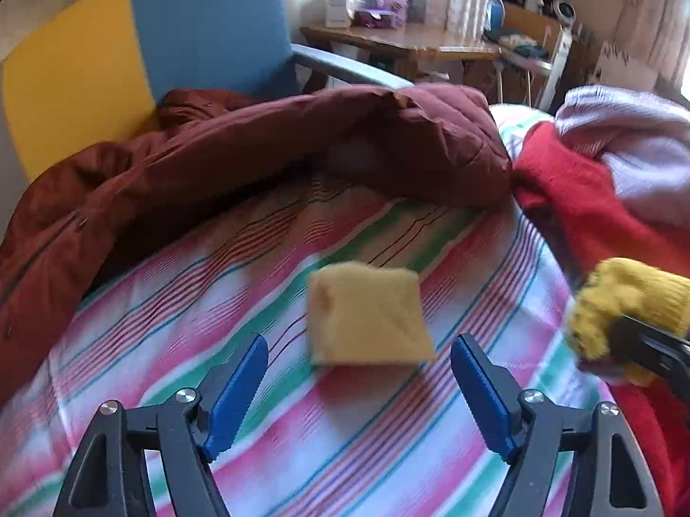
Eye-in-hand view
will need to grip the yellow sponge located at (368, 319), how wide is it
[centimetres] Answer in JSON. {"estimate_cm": 6.6}
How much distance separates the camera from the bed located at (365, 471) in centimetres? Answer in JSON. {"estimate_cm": 13.1}
